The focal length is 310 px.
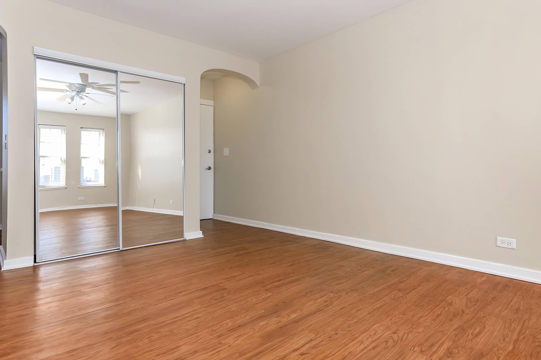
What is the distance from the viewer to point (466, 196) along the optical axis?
3133 mm

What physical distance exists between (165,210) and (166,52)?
214cm

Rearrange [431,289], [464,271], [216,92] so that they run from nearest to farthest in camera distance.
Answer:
[431,289] → [464,271] → [216,92]

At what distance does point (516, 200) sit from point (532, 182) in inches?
7.5

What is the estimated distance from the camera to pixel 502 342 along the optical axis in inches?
69.8

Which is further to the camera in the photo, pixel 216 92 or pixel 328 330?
pixel 216 92

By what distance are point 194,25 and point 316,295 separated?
3.49 meters

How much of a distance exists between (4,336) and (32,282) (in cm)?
103

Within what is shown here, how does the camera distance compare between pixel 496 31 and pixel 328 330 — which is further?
pixel 496 31

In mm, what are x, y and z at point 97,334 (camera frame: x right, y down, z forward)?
(-1017, 911, 1808)

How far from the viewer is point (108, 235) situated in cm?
378

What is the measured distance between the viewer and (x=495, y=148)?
2956 mm

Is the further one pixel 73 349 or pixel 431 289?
pixel 431 289

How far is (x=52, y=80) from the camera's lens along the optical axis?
11.0ft

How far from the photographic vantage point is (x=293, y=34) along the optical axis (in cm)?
429

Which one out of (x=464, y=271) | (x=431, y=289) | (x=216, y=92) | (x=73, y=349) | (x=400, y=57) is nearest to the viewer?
(x=73, y=349)

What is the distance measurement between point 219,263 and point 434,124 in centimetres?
270

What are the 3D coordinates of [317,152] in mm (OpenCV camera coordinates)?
(664, -388, 4490)

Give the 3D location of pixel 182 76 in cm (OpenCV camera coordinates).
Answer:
(-122, -143, 438)

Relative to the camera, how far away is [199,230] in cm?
460

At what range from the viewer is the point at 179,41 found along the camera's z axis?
14.3 feet

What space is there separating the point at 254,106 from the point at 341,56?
71.2 inches

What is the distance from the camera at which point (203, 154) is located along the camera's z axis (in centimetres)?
610
